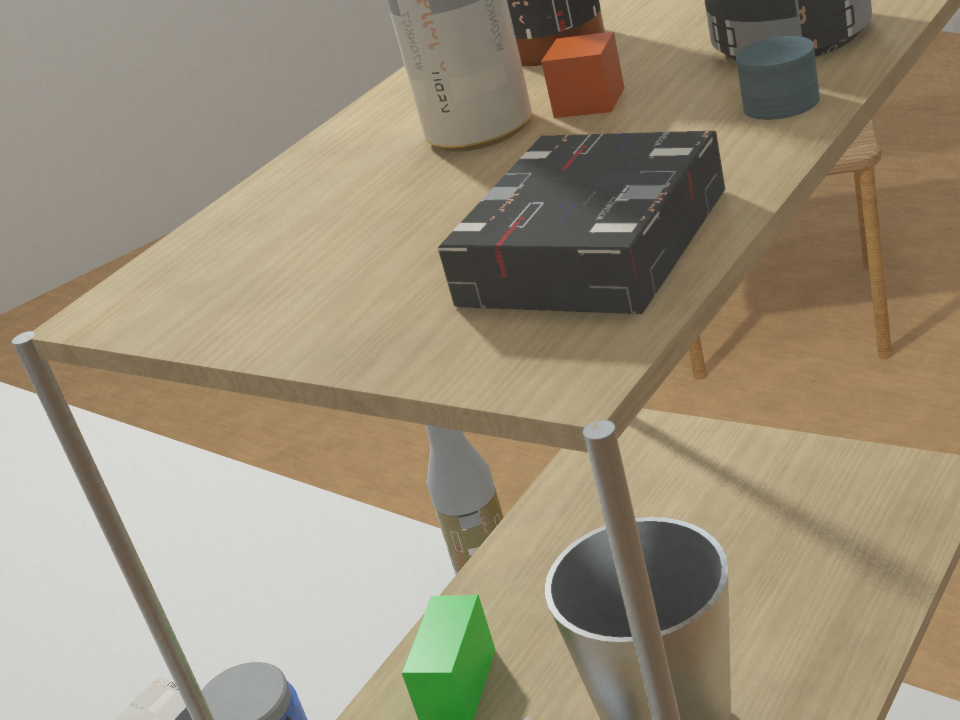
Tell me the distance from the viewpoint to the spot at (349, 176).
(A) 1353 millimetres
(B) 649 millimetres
(B) 649 millimetres
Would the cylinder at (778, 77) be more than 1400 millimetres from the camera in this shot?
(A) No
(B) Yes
(A) No
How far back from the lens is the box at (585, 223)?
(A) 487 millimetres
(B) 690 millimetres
(A) 487 millimetres
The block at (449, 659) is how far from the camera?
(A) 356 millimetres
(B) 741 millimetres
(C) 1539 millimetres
(B) 741 millimetres
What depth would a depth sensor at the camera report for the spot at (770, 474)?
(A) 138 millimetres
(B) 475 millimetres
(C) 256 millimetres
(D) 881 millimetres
(D) 881 millimetres
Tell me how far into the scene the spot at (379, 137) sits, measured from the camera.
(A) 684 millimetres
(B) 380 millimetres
(A) 684 millimetres
